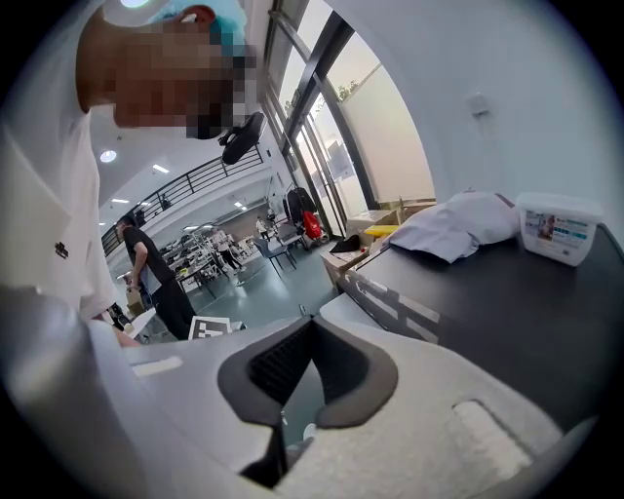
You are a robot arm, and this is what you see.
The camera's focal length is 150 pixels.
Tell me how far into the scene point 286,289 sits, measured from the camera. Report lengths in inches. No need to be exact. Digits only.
83
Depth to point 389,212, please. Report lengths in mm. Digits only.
1204
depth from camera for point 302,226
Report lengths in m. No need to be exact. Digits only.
3.11
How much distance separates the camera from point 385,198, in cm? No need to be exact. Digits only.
149
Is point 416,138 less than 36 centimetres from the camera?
No
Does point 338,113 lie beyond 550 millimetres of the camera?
Yes
